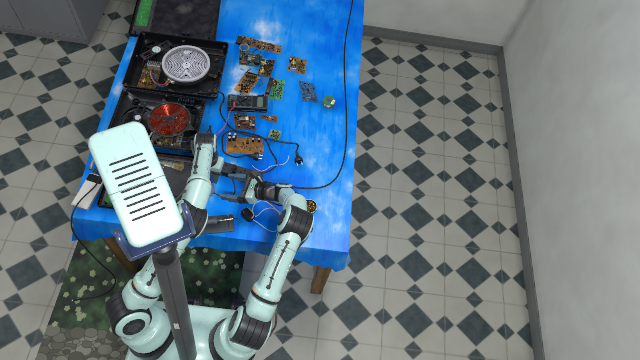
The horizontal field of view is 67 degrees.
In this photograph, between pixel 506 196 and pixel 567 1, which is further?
pixel 506 196

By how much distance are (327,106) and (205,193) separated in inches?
35.91

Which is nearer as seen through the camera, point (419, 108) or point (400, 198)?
point (400, 198)

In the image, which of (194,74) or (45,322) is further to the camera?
(45,322)

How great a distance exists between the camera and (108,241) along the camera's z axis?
6.648 feet

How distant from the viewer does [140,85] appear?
2036 mm

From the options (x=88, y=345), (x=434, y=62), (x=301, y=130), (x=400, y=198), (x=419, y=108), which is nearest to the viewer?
(x=301, y=130)

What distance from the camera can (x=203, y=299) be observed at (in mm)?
2345

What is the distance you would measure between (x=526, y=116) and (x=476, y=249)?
2.806 feet

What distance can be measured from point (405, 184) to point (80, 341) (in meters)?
1.835

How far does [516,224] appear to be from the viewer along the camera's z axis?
9.042 feet

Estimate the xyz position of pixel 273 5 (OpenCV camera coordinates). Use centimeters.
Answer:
(-23.0, -86.2, 238.7)

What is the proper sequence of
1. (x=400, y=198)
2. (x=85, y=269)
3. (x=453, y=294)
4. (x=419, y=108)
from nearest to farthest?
1. (x=85, y=269)
2. (x=453, y=294)
3. (x=400, y=198)
4. (x=419, y=108)

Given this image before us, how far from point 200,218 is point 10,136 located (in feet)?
6.389

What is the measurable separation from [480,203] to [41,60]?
2.752 meters

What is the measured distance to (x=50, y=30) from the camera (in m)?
2.933

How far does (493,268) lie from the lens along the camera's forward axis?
2.607 m

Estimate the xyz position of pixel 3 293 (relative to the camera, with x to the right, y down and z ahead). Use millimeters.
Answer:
(-1476, 529, 2254)

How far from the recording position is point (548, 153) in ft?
8.324

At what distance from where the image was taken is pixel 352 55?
2288 mm

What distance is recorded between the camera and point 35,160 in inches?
102.29

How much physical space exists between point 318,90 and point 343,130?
23.5cm

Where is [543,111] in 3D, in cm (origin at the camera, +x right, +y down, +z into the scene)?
(122.5, -37.6, 264.9)
